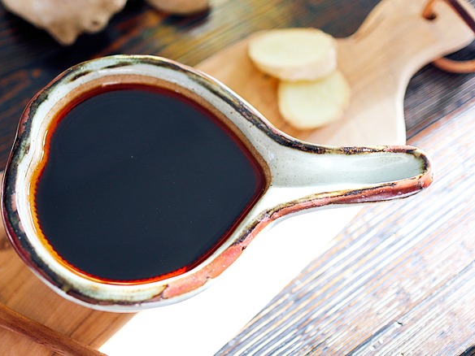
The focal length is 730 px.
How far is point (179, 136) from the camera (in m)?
0.275
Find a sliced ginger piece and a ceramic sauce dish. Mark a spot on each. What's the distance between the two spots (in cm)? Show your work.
Sliced ginger piece: at (294, 54), depth ≈ 31.0 cm
Ceramic sauce dish: at (167, 182), depth ≈ 26.8 cm
Offset in the image plane ≈ 7.7 cm
Depth offset = 31.0 − 26.8 = 4.2 cm
Distance = √(offset in the image plane² + depth offset²) = √(7.7² + 4.2²) = 8.8 cm
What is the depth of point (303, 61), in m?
0.305
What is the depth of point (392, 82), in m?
0.318
